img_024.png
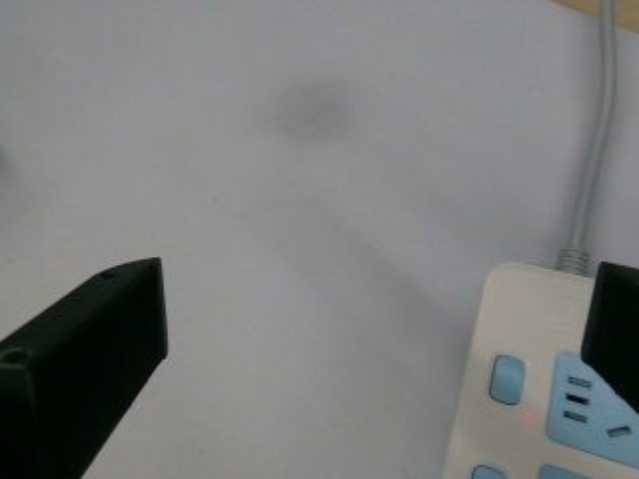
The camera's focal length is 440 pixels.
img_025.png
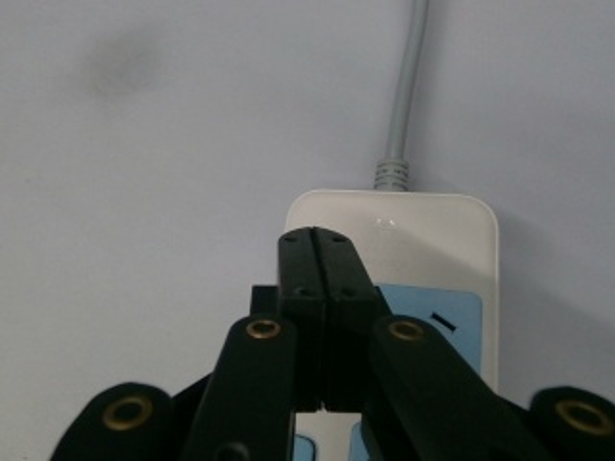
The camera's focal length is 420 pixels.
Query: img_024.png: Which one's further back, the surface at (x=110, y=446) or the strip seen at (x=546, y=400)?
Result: The surface at (x=110, y=446).
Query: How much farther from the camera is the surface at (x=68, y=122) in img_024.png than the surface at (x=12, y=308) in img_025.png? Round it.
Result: 6 inches.
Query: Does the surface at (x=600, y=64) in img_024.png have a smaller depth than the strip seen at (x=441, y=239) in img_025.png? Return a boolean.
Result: False
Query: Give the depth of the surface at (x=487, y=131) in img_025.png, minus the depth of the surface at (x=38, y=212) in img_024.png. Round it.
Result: -5 inches.
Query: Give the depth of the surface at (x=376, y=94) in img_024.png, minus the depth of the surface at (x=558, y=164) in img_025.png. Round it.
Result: 4 inches.
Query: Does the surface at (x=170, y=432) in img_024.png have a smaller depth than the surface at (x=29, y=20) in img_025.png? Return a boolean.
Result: True
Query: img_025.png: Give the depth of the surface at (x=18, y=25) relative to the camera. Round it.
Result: 11 inches.
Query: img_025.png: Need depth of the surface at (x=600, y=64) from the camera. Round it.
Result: 7 inches.
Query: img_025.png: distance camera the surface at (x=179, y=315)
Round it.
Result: 7 inches.
